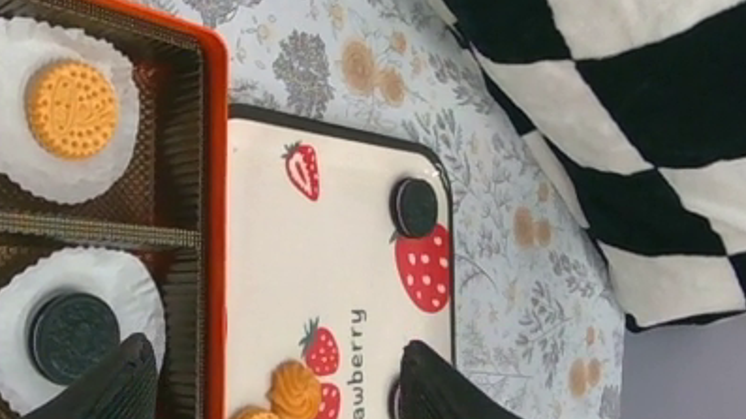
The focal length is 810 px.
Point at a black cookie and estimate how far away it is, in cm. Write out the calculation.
Position in the image: (74, 331)
Edges: (36, 363), (105, 303)
Span in the image = √((105 - 36)² + (363 - 303)²) = 91 px
True span ≈ 4.4 cm
Depth = focal length · true span / span in the image = 810 · 4.4 / 91 = 39.2 cm
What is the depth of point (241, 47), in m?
0.51
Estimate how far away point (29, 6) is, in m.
0.36
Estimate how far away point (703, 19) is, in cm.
53.1
